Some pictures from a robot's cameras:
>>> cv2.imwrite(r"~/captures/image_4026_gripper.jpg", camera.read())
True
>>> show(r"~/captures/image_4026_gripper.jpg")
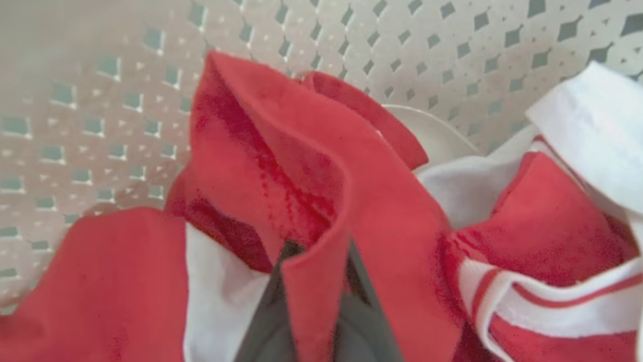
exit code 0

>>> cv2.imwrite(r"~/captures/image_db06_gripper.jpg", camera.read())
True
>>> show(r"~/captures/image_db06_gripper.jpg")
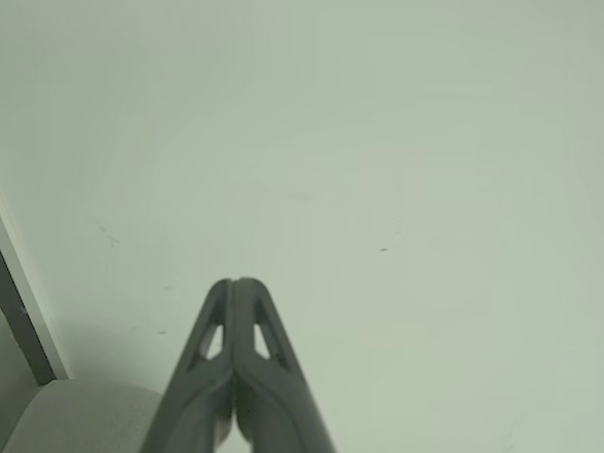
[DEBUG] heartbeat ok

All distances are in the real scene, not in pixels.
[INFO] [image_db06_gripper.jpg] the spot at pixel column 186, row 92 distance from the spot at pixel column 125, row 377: 46 cm
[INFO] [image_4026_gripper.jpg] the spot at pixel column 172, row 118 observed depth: 15 cm
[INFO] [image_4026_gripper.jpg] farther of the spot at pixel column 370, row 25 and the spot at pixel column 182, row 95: The spot at pixel column 370, row 25
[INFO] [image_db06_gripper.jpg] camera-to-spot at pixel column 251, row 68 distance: 58 cm
